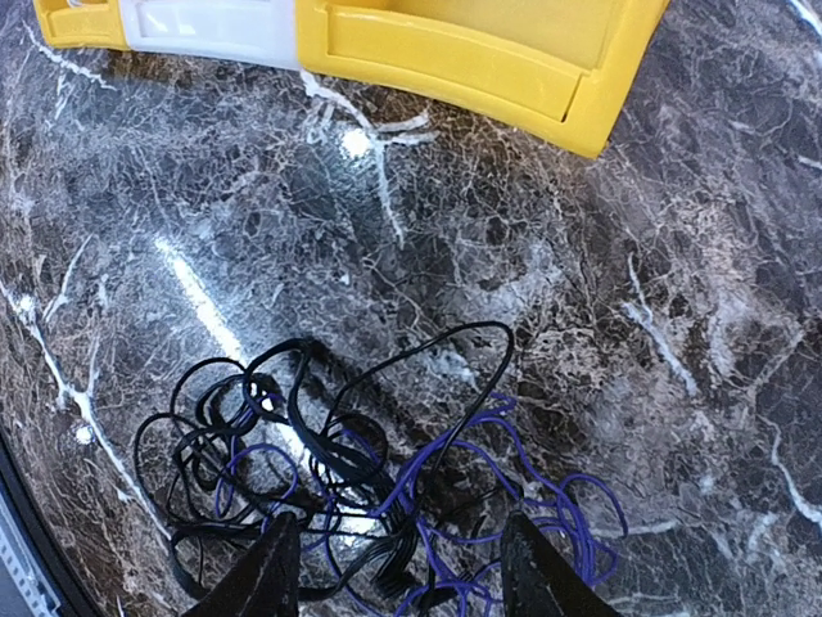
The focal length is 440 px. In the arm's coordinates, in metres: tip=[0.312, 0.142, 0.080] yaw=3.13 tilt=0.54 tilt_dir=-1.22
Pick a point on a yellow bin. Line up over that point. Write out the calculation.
Yellow bin: at (546, 67)
Where the gripper would land: (439, 455)
Gap right in the picture ≈ 0.042 m
Gap up in the picture ≈ 0.129 m
Picture right, in the arm's axes = (cos(yaw), sin(yaw)) = (cos(3.13), sin(3.13)) = (-1.000, 0.012)
Picture up, in the arm's axes = (-sin(yaw), cos(yaw)) = (-0.012, -1.000)
Move = gap right × picture right + gap up × picture up = 0.042 × (-1.000, 0.012) + 0.129 × (-0.012, -1.000) = (-0.044, -0.128) m
Goal = tip + move = (0.312, 0.142) + (-0.044, -0.128) = (0.268, 0.014) m
Distance to move = √((-0.044)² + (-0.128)²) = 0.135 m
Already lined up (within 0.02 m)? 0.135 ≥ 0.02, so no
